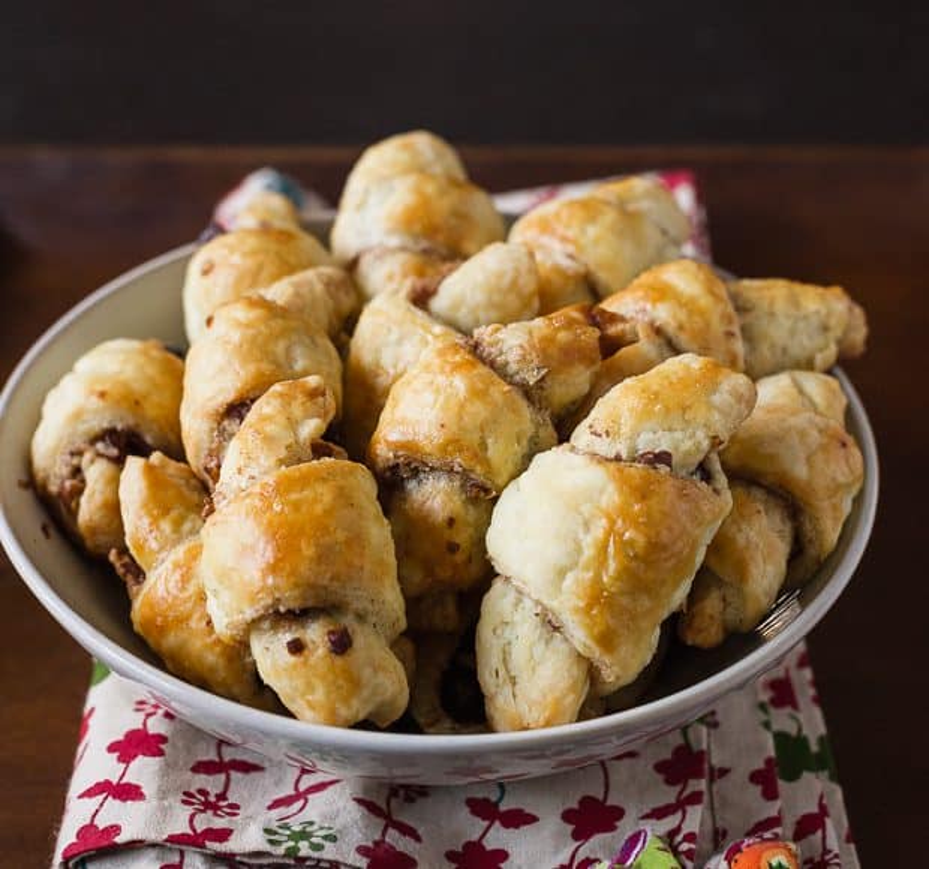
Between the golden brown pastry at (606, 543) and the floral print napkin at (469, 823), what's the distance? approximately 8.1cm
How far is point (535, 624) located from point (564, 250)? approximately 11.9cm
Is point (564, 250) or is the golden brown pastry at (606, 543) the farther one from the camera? point (564, 250)
